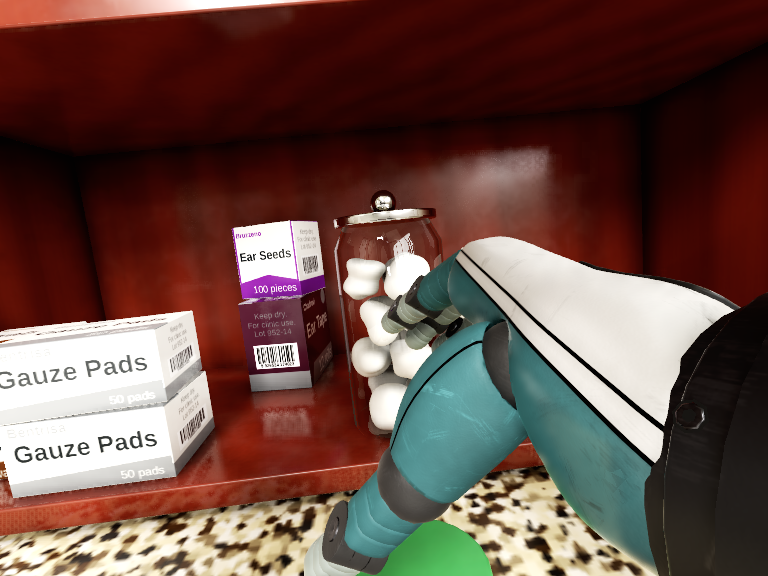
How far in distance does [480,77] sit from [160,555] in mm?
516

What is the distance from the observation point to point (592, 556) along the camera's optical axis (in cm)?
22.9

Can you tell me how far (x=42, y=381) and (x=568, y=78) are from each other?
601 millimetres

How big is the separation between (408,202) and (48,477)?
0.506 metres

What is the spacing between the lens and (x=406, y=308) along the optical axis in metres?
0.188

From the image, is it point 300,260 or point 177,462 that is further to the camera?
point 300,260

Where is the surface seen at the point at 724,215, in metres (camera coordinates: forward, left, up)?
(0.475, -0.424, 0.090)

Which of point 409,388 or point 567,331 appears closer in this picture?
point 567,331

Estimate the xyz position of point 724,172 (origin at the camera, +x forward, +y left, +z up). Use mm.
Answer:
(469, -419, 142)

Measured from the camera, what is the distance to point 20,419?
0.300m

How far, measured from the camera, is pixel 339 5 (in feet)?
0.875

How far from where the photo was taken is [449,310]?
20.0cm

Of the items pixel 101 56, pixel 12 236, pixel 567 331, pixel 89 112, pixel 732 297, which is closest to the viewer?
pixel 567 331

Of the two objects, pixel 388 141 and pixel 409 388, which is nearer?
pixel 409 388

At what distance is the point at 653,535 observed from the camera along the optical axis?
5.0 centimetres

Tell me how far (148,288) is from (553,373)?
65.0cm

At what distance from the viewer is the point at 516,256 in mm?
105

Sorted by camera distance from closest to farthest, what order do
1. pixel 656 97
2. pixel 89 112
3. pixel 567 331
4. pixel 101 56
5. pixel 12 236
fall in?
pixel 567 331 < pixel 101 56 < pixel 89 112 < pixel 12 236 < pixel 656 97

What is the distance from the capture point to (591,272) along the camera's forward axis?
0.271 ft

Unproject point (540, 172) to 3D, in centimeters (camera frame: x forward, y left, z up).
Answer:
(59.6, -24.4, 18.0)

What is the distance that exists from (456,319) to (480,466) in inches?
5.13

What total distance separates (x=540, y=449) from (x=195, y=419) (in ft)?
1.193

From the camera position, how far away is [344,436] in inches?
13.84
